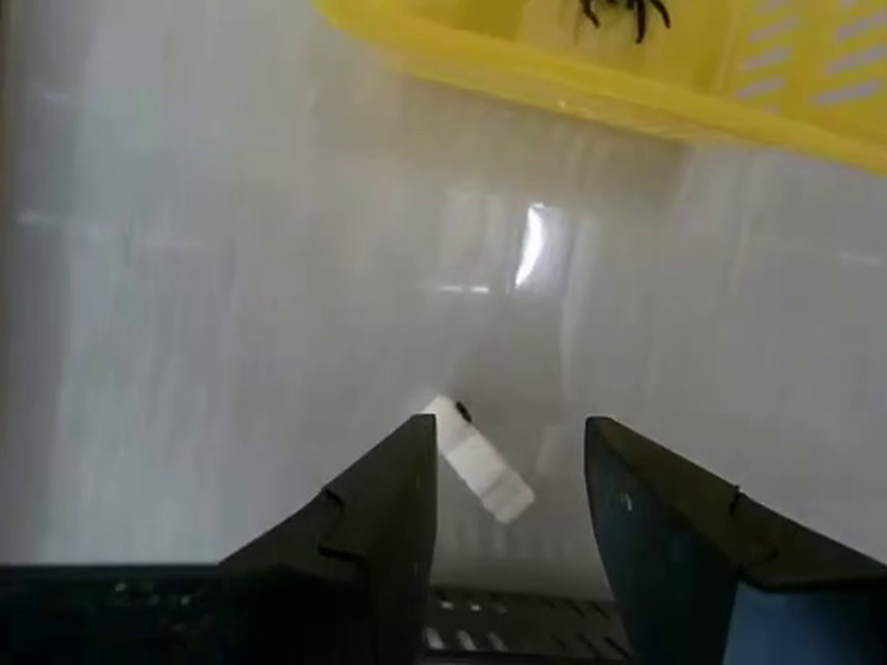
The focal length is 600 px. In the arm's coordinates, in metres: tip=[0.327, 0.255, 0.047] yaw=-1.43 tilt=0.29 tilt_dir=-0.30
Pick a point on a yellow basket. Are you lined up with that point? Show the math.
Yellow basket: at (817, 76)
Going straight down, the gripper lands at: (475, 394)
Gap right in the image ≈ 0.070 m
Gap up in the image ≈ 0.074 m
Image right, in the arm's axes = (cos(yaw), sin(yaw)) = (cos(-1.43), sin(-1.43)) = (0.140, -0.990)
Image up, in the arm's axes = (-sin(yaw), cos(yaw)) = (0.990, 0.140)
Move = gap right × image right + gap up × image up = 0.070 × (0.140, -0.990) + 0.074 × (0.990, 0.140) = (0.083, -0.059) m
Target = tip + move = (0.327, 0.255) + (0.083, -0.059) = (0.410, 0.196) m
Distance to move = √(0.083² + (-0.059)²) = 0.102 m
Lined up (within 0.02 m)? 0.102 ≥ 0.02, so no
